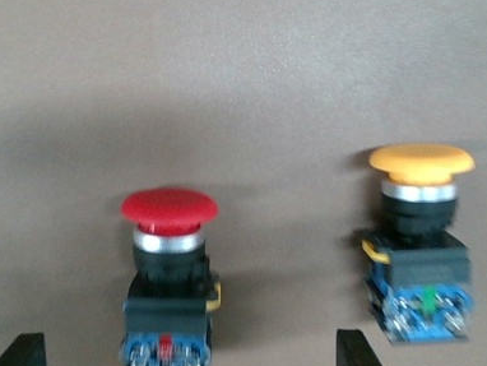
Input: Longest side of the yellow button — how long? Answer in mm. A rough figure will do.
Output: approx. 38 mm
Input: Distance of the yellow button from the lens? Answer in mm. A rough figure will do.
Output: approx. 191 mm
